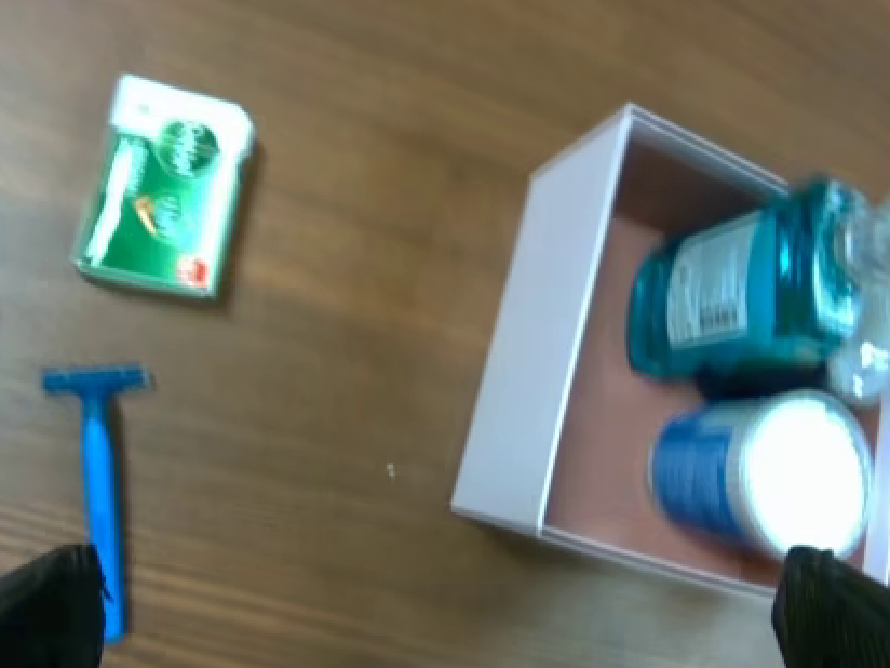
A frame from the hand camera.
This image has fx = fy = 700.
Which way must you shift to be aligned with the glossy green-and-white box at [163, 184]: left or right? left
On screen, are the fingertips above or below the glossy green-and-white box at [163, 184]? below
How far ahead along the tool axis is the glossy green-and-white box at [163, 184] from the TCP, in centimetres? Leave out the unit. 22.6
